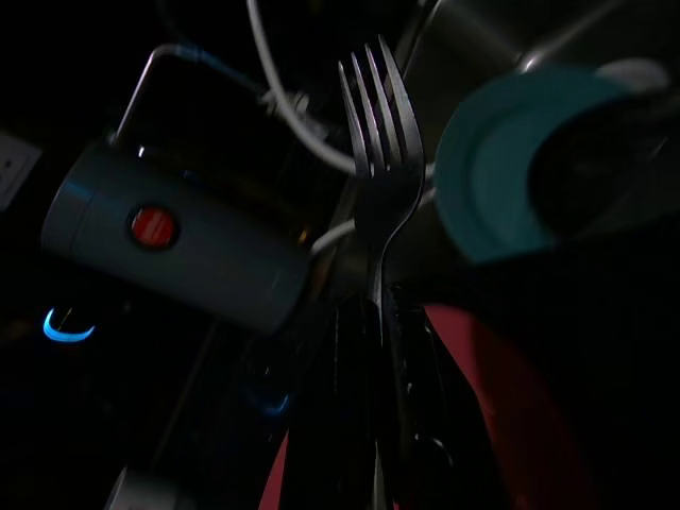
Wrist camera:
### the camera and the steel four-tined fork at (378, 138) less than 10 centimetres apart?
nope

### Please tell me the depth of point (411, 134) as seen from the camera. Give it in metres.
0.129 metres

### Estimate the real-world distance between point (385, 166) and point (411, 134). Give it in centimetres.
1.2 centimetres

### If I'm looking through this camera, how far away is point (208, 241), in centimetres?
41.1 centimetres

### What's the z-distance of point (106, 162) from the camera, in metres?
0.378 metres

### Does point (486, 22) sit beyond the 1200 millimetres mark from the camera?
nope

